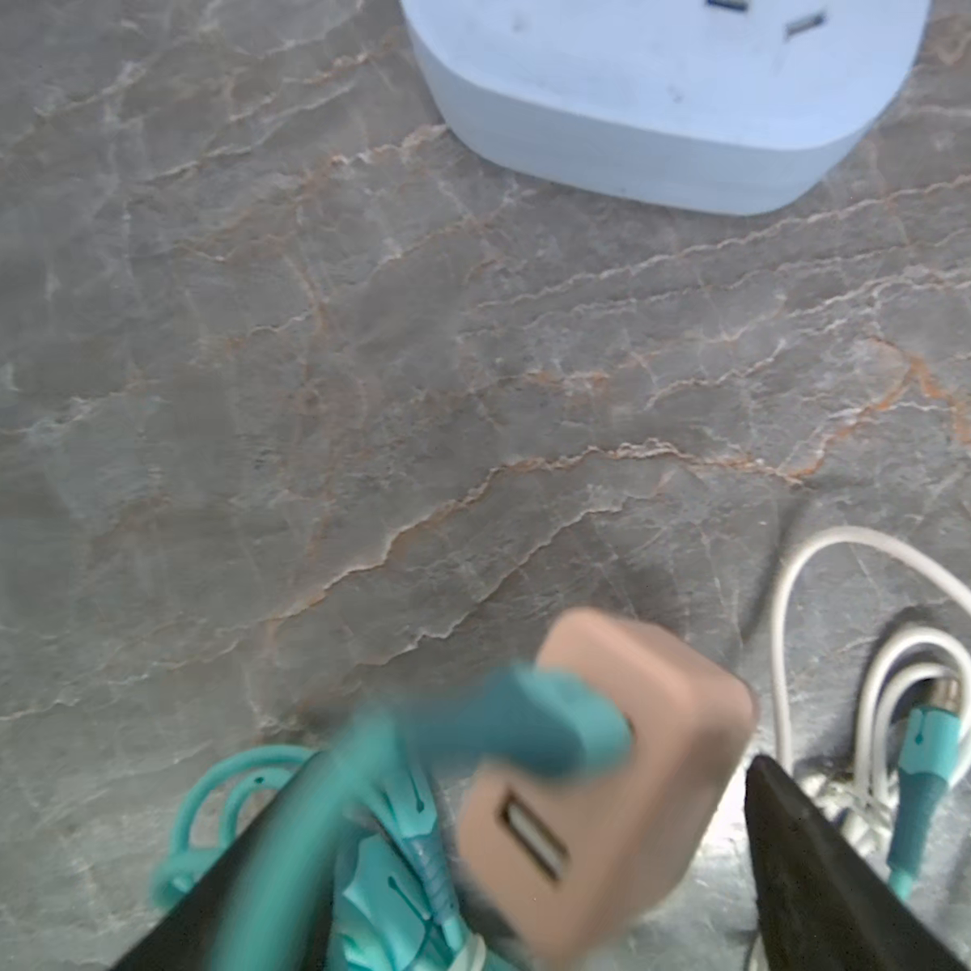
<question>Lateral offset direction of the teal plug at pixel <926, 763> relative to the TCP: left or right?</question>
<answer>Right</answer>
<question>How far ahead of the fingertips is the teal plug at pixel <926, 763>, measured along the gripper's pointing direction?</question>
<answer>1.8 cm</answer>
